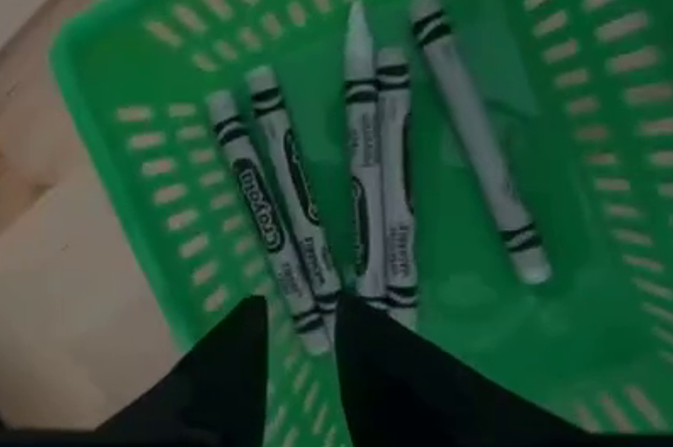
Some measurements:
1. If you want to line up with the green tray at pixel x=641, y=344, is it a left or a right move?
right
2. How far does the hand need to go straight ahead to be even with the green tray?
3.4 cm
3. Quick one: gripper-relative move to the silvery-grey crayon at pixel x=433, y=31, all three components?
right by 3.6 cm, up by 5.5 cm, forward by 5.6 cm
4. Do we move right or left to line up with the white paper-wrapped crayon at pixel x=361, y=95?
right
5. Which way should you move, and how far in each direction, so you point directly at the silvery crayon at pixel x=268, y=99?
left by 0.6 cm, up by 3.6 cm
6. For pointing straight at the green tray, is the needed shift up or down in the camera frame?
down
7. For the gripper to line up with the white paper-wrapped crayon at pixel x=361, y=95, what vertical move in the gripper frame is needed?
up by 3.9 cm
